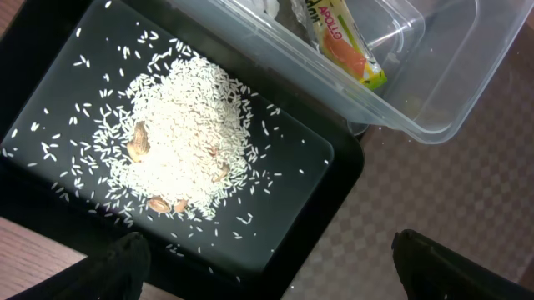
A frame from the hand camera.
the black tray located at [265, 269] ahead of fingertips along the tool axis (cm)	11.7
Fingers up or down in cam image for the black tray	down
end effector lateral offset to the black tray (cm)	left: 0.3
